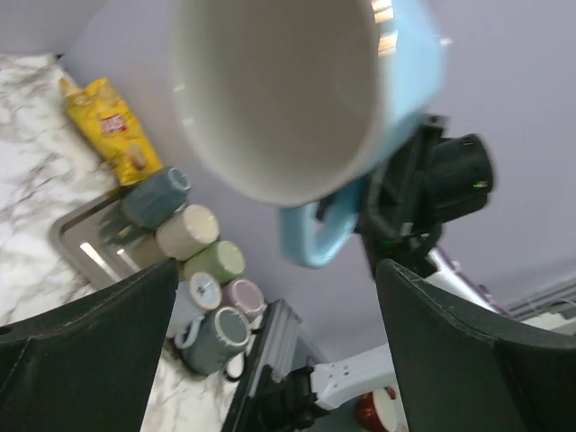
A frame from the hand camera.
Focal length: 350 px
Q: distance from camera to the point at column 269, row 233 (centimetres)?
A: It's 84.7 centimeters away.
Q: quick check: the point at column 127, row 133 or the mug near column 288, row 90 closer to cam?
A: The mug near column 288, row 90 is nearer.
Q: Please verify whether the lens is less than 100 centimeters from the point at column 130, row 14. Write 1 for yes and 0 for no.
A: 1
Q: How far does the camera sit from the point at column 37, row 47 (centimetres)?
A: Maybe 66.2 centimeters.
Q: Find the distance between the point at column 260, row 323 and the camera. [centimetres]
A: About 83.0 centimeters from the camera.
Q: How much greater is the camera distance to the point at column 230, row 85 than to the point at column 120, row 327 (centimetres)?
A: About 5.3 centimeters further away.
Q: If you stretched a string from the point at column 230, row 85 straight to the mug near column 288, row 90, how long would it be (centimetres)?
A: Close to 2.7 centimeters.
